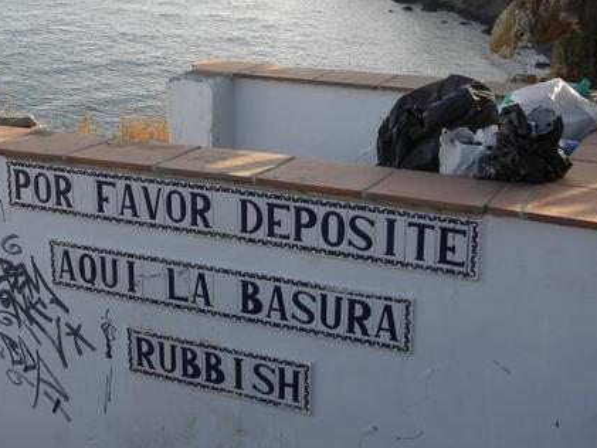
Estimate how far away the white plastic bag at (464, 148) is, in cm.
371.9
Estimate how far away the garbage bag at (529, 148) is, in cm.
344.5
